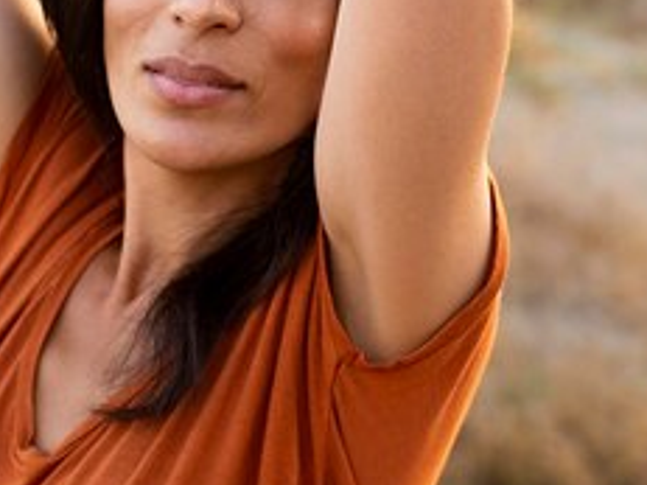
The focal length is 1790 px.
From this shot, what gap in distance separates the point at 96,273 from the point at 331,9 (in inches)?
16.4

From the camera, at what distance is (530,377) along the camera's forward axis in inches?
236

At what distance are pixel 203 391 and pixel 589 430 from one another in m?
4.35

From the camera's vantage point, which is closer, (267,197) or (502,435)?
(267,197)

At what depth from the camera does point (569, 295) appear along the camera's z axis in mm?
6666

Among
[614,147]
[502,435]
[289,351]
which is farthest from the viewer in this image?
[614,147]

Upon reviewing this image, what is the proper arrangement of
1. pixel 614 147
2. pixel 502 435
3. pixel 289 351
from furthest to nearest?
1. pixel 614 147
2. pixel 502 435
3. pixel 289 351

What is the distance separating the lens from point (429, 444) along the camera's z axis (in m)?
1.61

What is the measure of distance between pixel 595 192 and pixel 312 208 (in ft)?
19.0

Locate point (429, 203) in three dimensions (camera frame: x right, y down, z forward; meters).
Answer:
(0.09, -0.03, 1.50)

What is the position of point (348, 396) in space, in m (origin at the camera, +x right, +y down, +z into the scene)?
(0.02, 0.13, 1.56)

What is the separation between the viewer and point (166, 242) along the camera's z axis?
1829 millimetres

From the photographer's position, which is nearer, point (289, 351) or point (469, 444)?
point (289, 351)

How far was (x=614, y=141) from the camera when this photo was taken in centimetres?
836

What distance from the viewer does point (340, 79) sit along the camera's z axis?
59.2 inches

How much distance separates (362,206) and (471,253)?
0.12 meters

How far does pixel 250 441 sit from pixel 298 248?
20 centimetres

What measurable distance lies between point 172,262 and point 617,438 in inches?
166

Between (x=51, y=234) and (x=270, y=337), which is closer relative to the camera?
(x=270, y=337)

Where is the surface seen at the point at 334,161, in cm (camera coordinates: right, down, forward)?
(1, -7, 152)

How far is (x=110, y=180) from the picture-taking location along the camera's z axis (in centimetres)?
200

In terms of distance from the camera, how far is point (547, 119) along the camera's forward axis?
8088mm

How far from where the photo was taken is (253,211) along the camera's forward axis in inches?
70.2
